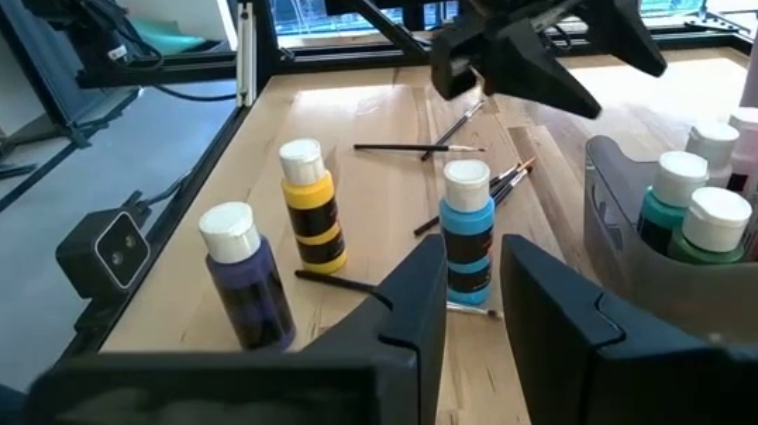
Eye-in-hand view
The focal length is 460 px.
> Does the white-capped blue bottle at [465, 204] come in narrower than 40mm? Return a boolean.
true
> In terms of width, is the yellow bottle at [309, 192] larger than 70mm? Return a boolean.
false
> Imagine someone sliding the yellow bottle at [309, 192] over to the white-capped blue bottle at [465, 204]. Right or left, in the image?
right
